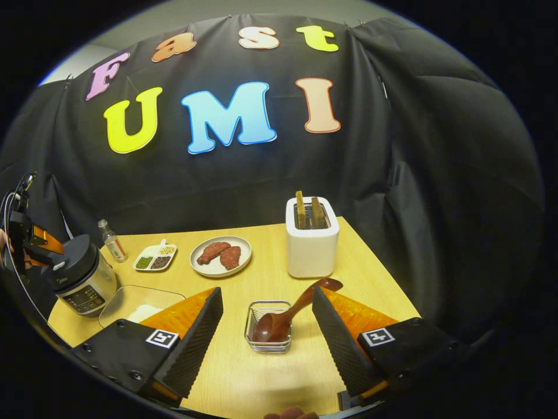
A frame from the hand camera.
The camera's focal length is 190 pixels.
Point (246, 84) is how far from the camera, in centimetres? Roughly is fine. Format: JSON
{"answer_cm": 60}
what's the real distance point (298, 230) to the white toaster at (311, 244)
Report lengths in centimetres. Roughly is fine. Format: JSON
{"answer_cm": 5}
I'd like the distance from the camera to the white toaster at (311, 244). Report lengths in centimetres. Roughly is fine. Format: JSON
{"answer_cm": 42}
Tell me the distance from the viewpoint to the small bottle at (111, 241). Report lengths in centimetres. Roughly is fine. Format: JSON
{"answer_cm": 48}
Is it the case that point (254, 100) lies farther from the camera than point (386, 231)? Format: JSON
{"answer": false}
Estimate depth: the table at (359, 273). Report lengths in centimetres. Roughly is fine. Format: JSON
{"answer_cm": 45}
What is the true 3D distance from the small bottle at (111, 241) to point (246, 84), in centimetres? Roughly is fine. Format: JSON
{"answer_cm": 89}
